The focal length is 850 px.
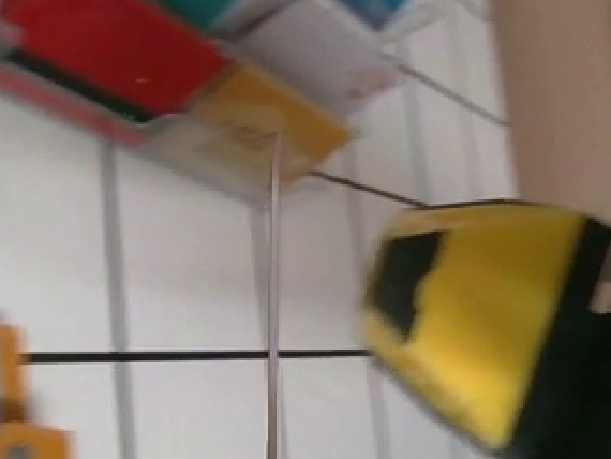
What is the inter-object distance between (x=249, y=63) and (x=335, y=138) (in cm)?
7.2

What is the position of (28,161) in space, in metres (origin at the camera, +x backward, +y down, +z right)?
(-0.305, -0.025, -0.101)

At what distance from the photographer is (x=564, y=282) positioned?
19.9cm

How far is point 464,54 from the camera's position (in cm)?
71.7

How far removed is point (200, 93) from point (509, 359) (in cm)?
19.2

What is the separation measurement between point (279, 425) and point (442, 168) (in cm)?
29.0

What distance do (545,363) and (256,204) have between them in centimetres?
23.7

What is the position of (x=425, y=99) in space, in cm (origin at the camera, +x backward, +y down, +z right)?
(-62.7, -9.4, 8.7)

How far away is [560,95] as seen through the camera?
82.3 cm

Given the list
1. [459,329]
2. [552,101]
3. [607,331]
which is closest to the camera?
[459,329]

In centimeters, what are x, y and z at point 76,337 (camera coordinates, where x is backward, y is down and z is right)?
(-30.6, 4.0, -8.4)

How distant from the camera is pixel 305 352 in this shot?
43.1 centimetres

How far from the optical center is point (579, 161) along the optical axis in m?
0.80

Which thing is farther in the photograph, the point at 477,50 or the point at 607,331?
the point at 477,50

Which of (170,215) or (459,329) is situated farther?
(170,215)

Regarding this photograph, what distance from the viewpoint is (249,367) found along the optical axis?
38.9 cm

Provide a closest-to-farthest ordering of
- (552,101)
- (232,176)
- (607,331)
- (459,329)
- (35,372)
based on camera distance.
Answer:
(459,329) → (607,331) → (35,372) → (232,176) → (552,101)

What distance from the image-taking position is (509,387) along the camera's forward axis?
0.639 ft

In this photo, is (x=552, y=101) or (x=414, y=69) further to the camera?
(x=552, y=101)

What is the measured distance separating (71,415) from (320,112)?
17.3cm

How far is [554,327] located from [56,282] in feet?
0.59

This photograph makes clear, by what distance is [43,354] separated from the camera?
0.960ft

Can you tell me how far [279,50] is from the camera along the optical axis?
1.168 ft
